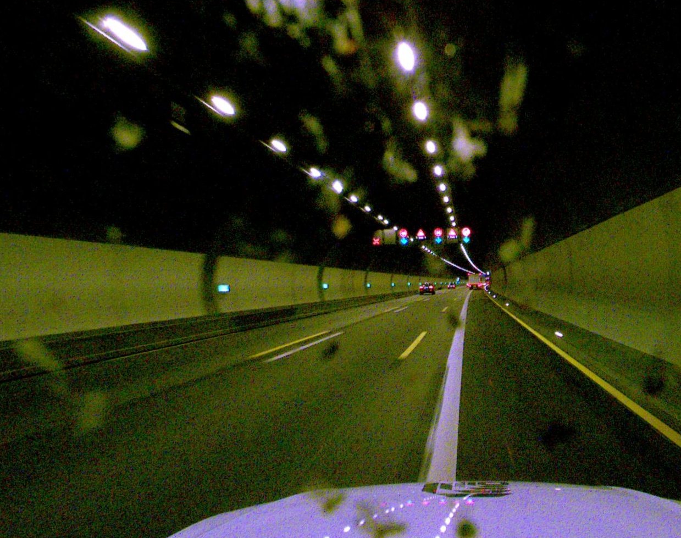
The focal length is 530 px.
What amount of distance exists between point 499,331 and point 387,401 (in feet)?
32.7

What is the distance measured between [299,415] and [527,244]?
25.2 meters

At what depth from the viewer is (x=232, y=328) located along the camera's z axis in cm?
1822

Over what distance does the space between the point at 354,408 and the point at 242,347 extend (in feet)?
24.6

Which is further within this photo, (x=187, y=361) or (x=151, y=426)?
(x=187, y=361)

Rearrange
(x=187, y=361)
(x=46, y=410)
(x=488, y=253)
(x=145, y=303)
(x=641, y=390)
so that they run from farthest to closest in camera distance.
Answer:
(x=488, y=253) > (x=145, y=303) > (x=187, y=361) > (x=46, y=410) > (x=641, y=390)

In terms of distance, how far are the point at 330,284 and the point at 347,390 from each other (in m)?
43.5

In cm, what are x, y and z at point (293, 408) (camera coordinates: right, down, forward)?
(-50, 166, 667)

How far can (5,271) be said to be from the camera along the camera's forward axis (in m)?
17.5

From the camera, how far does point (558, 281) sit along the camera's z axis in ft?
67.8

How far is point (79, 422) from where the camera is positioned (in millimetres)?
6494

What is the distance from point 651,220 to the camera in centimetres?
941

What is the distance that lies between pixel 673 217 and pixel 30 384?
1073 cm

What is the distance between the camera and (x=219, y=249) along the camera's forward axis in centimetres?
2942

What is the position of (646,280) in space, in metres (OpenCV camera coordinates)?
(6.36, 0.23, 10.02)

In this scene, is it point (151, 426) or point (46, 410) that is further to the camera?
point (46, 410)

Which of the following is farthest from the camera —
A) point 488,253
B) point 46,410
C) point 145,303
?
point 488,253

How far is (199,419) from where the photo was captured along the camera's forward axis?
6.35 metres

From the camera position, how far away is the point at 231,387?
8.35 metres

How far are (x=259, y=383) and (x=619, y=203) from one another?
334 inches

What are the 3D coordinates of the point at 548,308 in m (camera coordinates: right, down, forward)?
(9.22, 1.72, 22.15)

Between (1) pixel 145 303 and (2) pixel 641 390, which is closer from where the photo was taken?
(2) pixel 641 390

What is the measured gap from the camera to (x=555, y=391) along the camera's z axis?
6.86 m
